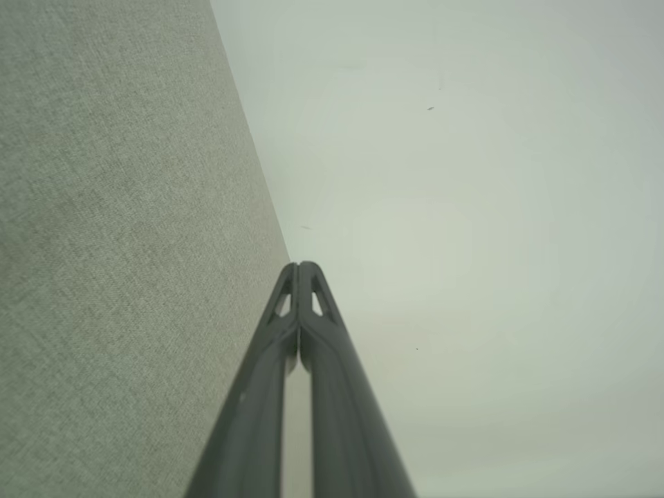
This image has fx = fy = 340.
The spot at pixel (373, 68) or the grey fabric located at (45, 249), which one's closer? The grey fabric located at (45, 249)
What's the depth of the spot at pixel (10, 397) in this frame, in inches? Around 4.7 inches
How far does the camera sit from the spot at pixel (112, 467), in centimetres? Around 16.4 centimetres
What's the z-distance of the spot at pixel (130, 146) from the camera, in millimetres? Around 194 millimetres
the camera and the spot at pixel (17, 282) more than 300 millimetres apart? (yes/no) No
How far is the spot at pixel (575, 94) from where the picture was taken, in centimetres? Around 46.3 centimetres
